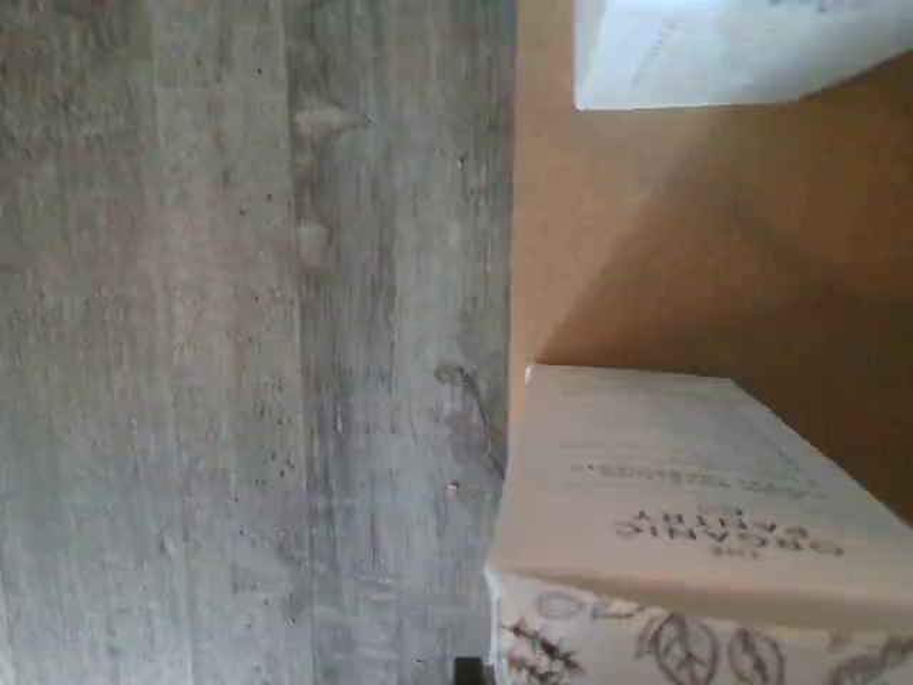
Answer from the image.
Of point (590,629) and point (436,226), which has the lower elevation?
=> Point (436,226).
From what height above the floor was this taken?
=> About 35.3 centimeters.
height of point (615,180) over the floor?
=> About 7.3 centimeters.
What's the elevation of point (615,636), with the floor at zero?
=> About 25.6 centimeters.
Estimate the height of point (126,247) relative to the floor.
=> About 0.0 centimeters.
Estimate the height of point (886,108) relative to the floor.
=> About 7.6 centimeters.
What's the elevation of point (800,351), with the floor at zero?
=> About 7.5 centimeters.
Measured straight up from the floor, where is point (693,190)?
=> About 7.4 centimeters.
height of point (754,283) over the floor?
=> About 7.5 centimeters.
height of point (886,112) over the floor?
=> About 7.6 centimeters.
